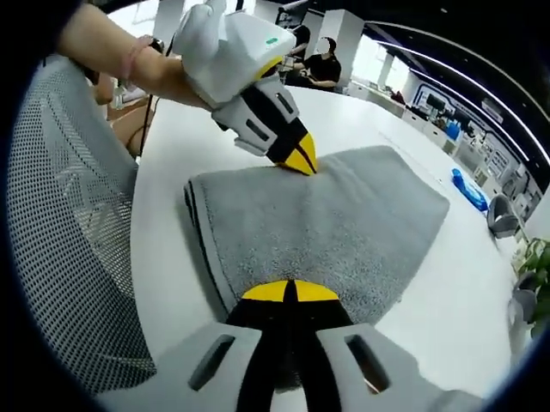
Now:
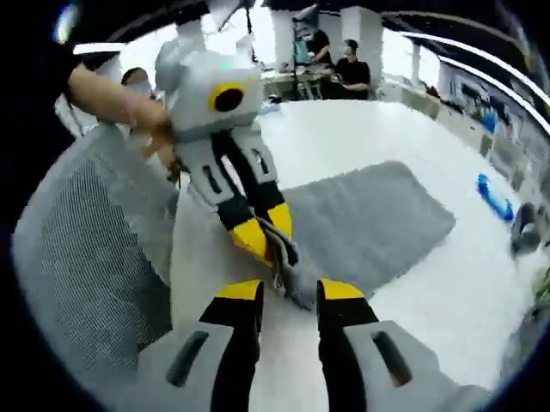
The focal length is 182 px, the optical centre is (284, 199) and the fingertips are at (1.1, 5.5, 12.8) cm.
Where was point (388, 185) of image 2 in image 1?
[384, 167]
